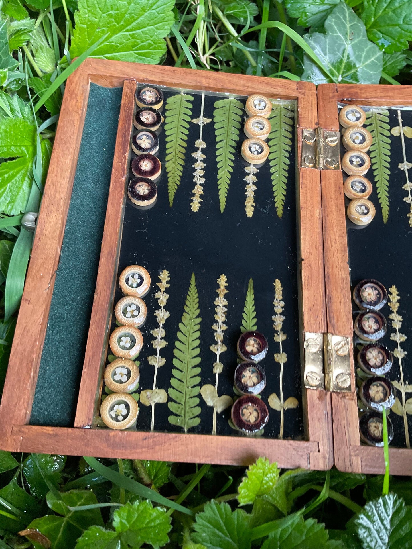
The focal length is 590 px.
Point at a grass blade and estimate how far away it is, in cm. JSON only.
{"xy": [134, 486], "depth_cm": 29.7}
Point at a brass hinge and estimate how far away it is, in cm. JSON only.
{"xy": [327, 361], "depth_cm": 29.9}
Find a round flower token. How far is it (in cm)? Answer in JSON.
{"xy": [119, 410], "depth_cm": 29.0}
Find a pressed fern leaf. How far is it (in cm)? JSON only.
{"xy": [186, 365], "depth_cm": 30.6}
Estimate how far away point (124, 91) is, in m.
0.348
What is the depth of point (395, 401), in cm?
30.3
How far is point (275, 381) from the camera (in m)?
0.306
